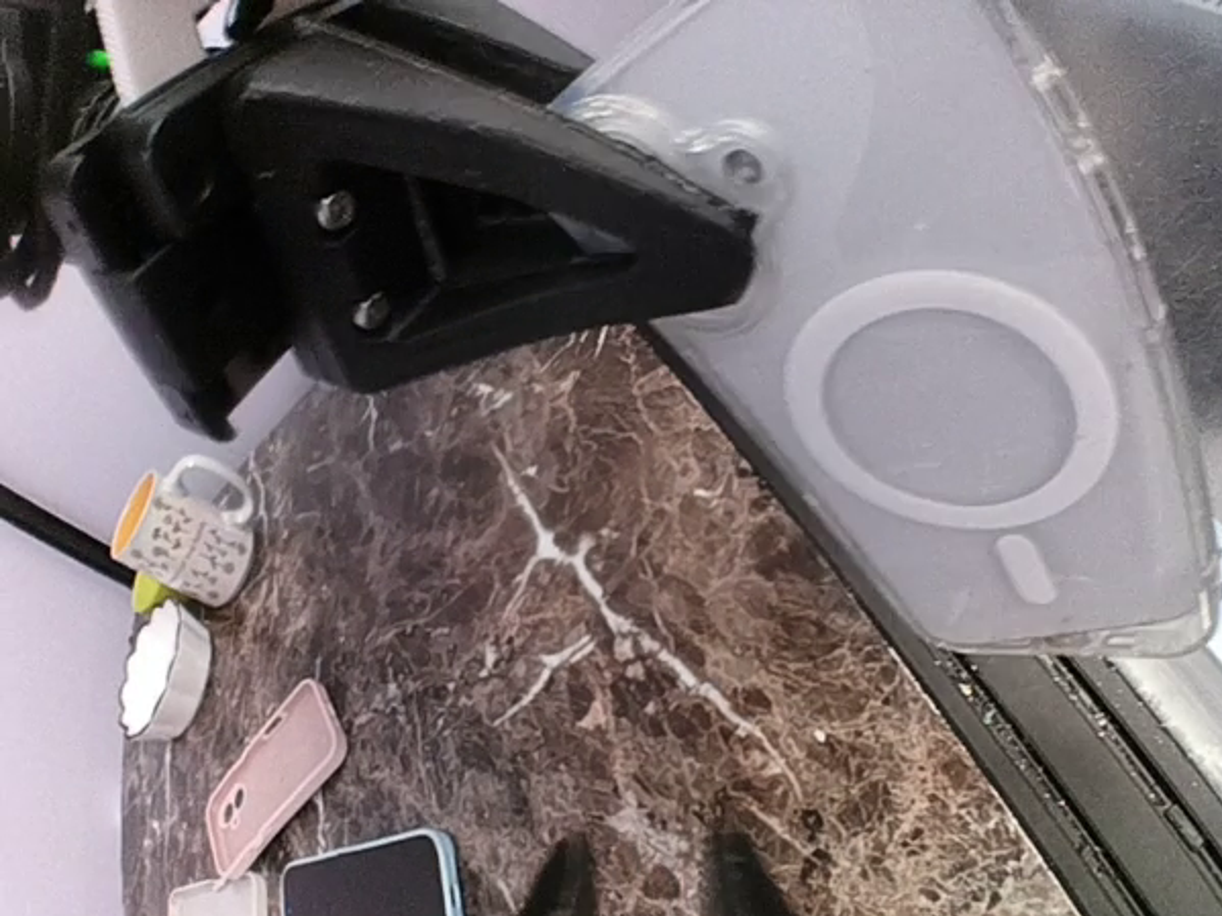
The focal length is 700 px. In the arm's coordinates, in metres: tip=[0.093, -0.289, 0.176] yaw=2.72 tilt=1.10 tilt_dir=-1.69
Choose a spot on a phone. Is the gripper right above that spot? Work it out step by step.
Phone: pixel (370, 908)
Where the gripper would land: (892, 872)
Gap right in the image ≈ -0.263 m
Gap up in the image ≈ -0.014 m
Image right, in the arm's axes = (cos(yaw), sin(yaw)) = (cos(2.72), sin(2.72)) = (-0.912, 0.409)
Image up, in the arm's axes = (-sin(yaw), cos(yaw)) = (-0.409, -0.912)
Move = gap right × image right + gap up × image up = -0.263 × (-0.912, 0.409) + (-0.014) × (-0.409, -0.912) = (0.246, -0.095) m
New position = tip + move = (0.093, -0.289) + (0.246, -0.095) = (0.339, -0.384) m
Length of the move = √(0.246² + (-0.095)²) = 0.264 m
Lined up (within 0.02 m)? 0.264 ≥ 0.02, so no
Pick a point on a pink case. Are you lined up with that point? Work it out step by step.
Pink case: pixel (292, 755)
Where the gripper would land: (892, 872)
Gap right in the image ≈ -0.368 m
Gap up in the image ≈ 0.079 m
Image right, in the arm's axes = (cos(yaw), sin(yaw)) = (cos(2.72), sin(2.72)) = (-0.912, 0.409)
Image up, in the arm's axes = (-sin(yaw), cos(yaw)) = (-0.409, -0.912)
Move = gap right × image right + gap up × image up = -0.368 × (-0.912, 0.409) + 0.079 × (-0.409, -0.912) = (0.303, -0.223) m
New position = tip + move = (0.093, -0.289) + (0.303, -0.223) = (0.396, -0.512) m
Length of the move = √(0.303² + (-0.223)²) = 0.376 m
Lined up (within 0.02 m)? 0.376 ≥ 0.02, so no
